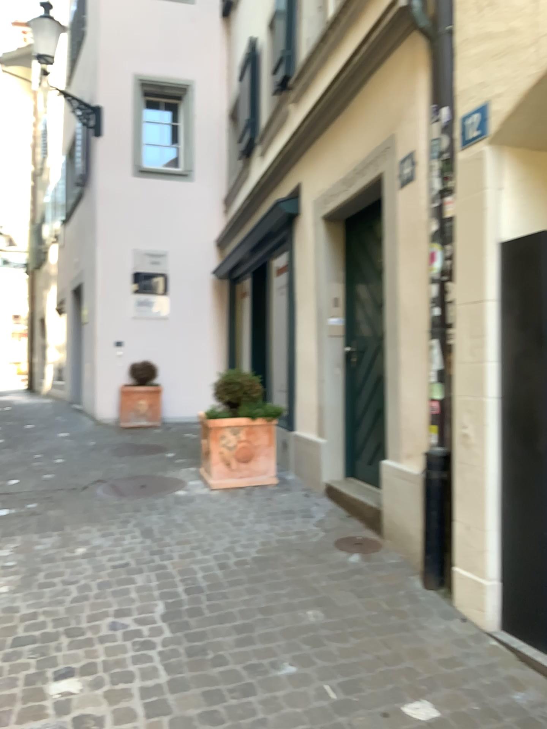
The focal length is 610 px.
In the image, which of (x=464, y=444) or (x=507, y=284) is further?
(x=464, y=444)

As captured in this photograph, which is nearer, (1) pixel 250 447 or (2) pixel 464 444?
(2) pixel 464 444

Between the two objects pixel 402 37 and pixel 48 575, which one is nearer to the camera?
pixel 48 575

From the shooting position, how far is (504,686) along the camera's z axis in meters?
2.31

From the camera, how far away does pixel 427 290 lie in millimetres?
3219

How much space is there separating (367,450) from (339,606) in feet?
6.08

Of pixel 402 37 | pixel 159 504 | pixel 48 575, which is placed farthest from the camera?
pixel 159 504

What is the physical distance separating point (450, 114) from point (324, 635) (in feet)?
8.11

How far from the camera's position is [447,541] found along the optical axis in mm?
3037

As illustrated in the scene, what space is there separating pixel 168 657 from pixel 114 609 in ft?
1.62

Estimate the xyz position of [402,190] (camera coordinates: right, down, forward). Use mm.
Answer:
(710, -959, 3428)

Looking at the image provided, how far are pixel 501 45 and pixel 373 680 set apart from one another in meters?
2.65

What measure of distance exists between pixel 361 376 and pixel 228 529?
1.55 m

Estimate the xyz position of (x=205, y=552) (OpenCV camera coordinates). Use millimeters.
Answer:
(-396, 1082, 3490)

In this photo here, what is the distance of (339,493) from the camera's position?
178 inches

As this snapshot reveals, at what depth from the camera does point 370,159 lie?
3.89 metres

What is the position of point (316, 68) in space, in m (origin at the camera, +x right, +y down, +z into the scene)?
(0.30, -2.09, 4.37)

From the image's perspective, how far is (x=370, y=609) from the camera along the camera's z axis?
9.33ft

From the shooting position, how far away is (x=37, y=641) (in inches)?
100

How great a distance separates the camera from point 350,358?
15.5 feet

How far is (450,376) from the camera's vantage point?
2988 millimetres

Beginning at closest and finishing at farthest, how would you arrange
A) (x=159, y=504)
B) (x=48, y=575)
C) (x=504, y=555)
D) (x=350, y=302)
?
(x=504, y=555) → (x=48, y=575) → (x=159, y=504) → (x=350, y=302)

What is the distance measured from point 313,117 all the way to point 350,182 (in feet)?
2.35
